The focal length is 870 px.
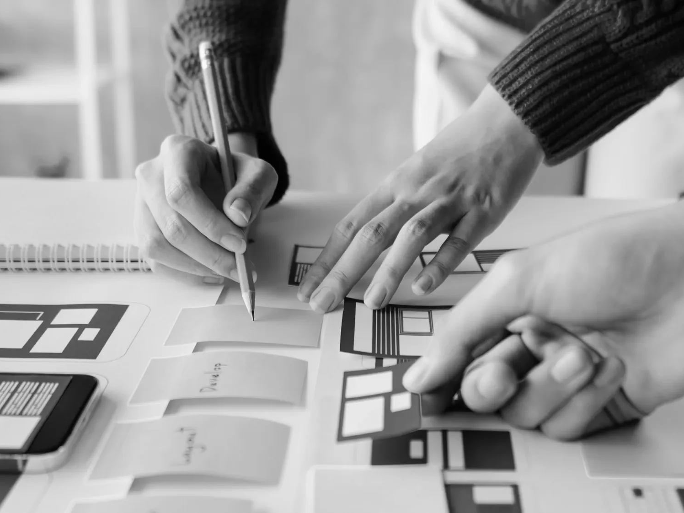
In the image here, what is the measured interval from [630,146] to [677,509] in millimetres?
783

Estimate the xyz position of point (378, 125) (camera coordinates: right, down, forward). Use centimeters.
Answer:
(10, -36, 240)

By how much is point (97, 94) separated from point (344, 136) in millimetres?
678

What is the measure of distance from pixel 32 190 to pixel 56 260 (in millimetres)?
294

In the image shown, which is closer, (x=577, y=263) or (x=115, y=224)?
(x=577, y=263)

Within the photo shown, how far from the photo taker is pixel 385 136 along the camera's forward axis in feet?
7.90

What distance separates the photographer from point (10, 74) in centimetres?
225

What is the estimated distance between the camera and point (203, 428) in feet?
1.81

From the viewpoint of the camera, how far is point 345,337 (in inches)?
27.5

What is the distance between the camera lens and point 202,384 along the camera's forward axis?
0.61 metres

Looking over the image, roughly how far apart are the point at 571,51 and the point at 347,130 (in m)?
1.61

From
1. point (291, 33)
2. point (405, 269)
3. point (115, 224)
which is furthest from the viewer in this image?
point (291, 33)

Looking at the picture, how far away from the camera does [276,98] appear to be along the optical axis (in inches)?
94.1

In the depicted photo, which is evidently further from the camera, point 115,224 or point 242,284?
point 115,224

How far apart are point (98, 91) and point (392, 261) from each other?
176 centimetres

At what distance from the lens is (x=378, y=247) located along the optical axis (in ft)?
2.63

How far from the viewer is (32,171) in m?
2.59

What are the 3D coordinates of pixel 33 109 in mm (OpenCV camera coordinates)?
(-897, -428, 2537)

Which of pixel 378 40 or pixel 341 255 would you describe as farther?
pixel 378 40

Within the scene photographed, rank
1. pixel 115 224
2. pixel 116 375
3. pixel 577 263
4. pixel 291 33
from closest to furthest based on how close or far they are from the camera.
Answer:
pixel 577 263, pixel 116 375, pixel 115 224, pixel 291 33

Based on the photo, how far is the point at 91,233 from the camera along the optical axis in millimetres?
946

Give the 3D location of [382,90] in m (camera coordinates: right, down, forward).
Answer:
(0.11, -0.45, 2.36)

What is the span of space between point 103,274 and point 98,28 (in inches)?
68.5
